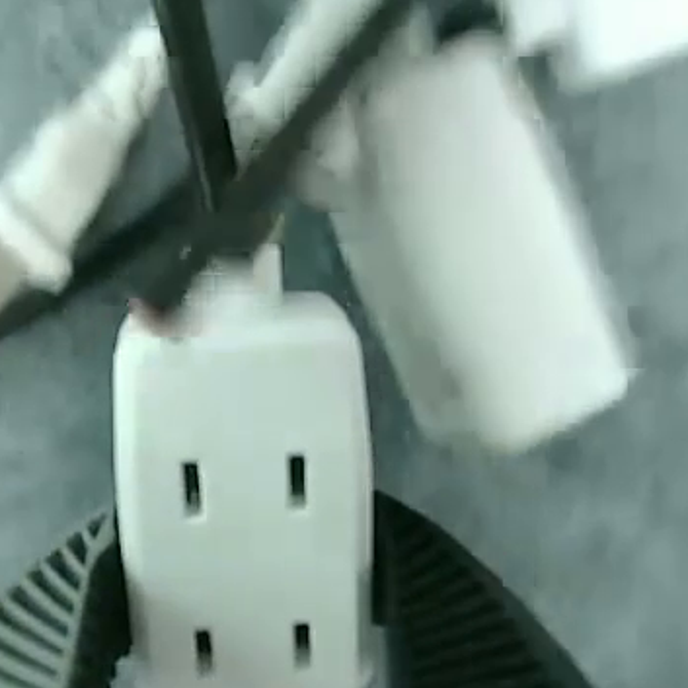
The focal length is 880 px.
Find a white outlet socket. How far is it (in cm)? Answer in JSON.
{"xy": [244, 496], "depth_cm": 10.1}
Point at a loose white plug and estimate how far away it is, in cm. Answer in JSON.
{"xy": [30, 229], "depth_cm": 10.3}
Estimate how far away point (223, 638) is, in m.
0.106
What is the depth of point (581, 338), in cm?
10.5
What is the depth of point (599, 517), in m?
0.134
